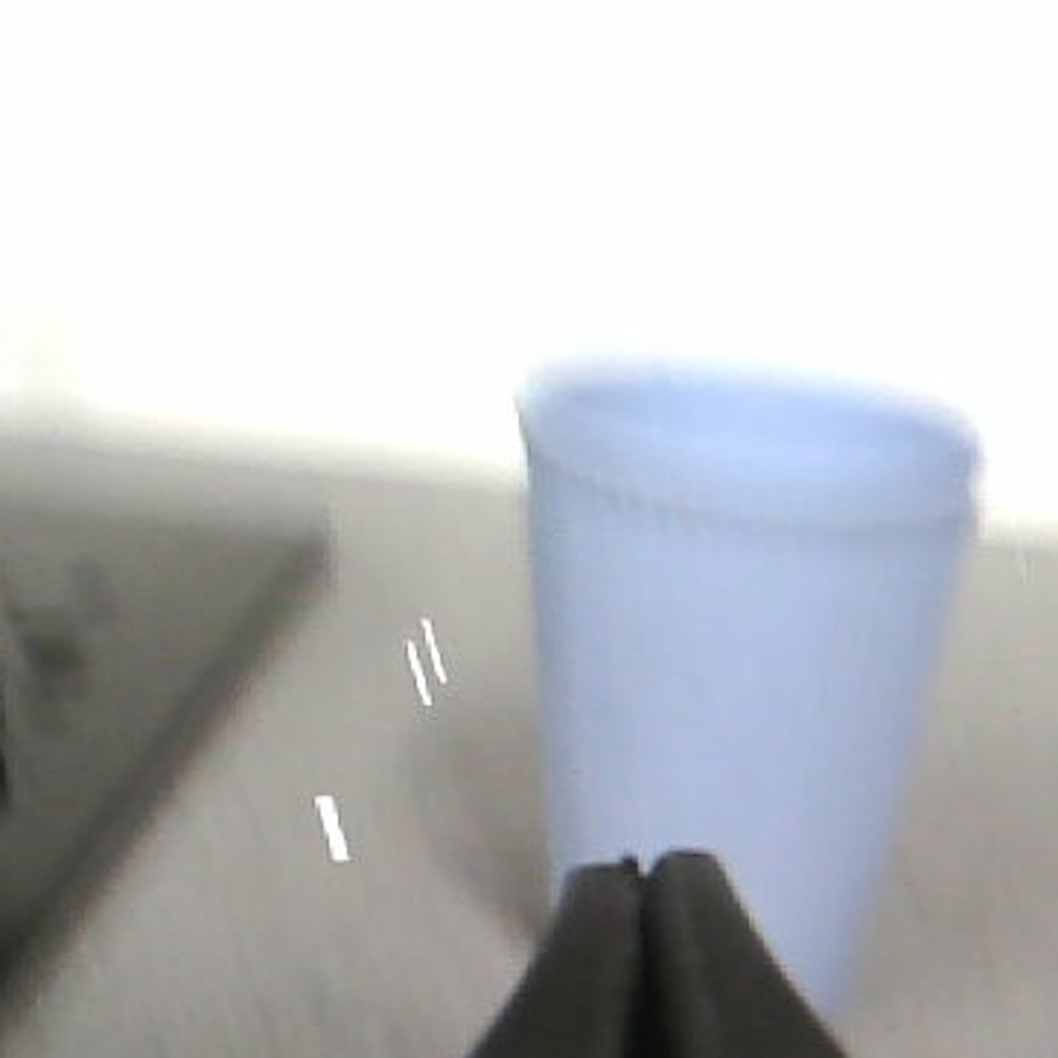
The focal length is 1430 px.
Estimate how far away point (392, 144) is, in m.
0.538
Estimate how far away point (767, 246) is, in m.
0.544
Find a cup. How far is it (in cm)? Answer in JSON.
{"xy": [747, 540], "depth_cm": 21.3}
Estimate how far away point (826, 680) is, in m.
0.224
